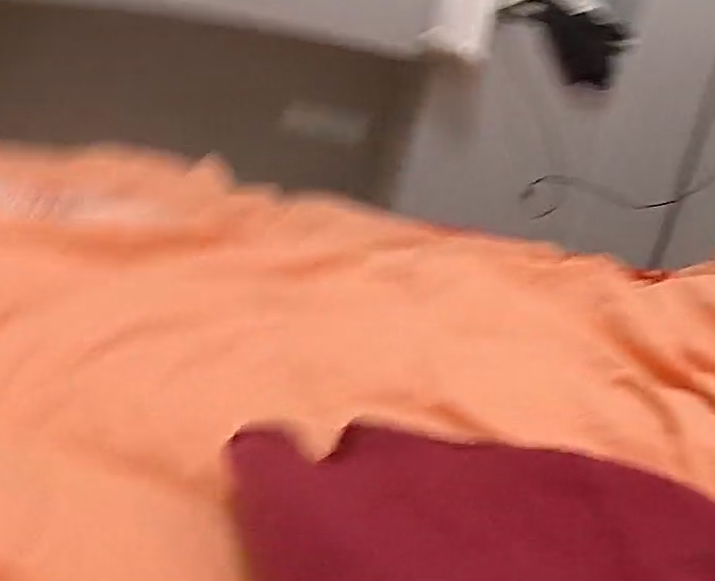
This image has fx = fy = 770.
Between the surface at (582, 162) and the surface at (85, 133), the one that comes first in depth is the surface at (582, 162).
Between the surface at (379, 194) and the surface at (553, 353), the one that comes first in depth is the surface at (553, 353).
Between the surface at (179, 274) and the surface at (246, 137), the one that comes first in depth is the surface at (179, 274).
The real-world distance between the surface at (553, 353) and the surface at (85, 133) is approximately 2.0 m.
The surface at (406, 404) lies at roughly 0.5 m from the camera.
